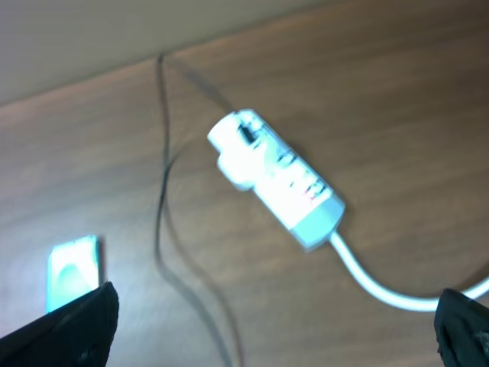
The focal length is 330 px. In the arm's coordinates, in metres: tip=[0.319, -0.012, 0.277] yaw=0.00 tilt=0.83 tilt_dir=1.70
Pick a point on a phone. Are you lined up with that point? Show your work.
Phone: at (74, 276)
Going straight down, the gripper lands at: (313, 316)
Error right in the picture ≈ -0.298 m
Error up in the picture ≈ 0.044 m
Picture right, in the arm's axes = (cos(yaw), sin(yaw)) = (cos(0.00), sin(0.00)) = (1.000, 0.000)
Picture up, in the arm's axes = (-sin(yaw), cos(yaw)) = (0.000, 1.000)
Move = error right · picture right + error up · picture up = -0.298 · (1.000, 0.000) + 0.044 · (0.000, 1.000) = (-0.298, 0.044) m
Target = tip + move = (0.319, -0.012) + (-0.298, 0.044) = (0.021, 0.032) m
Length of the move = √((-0.298)² + 0.044²) = 0.301 m
Lined up (within 0.02 m)? 0.301 ≥ 0.02, so no
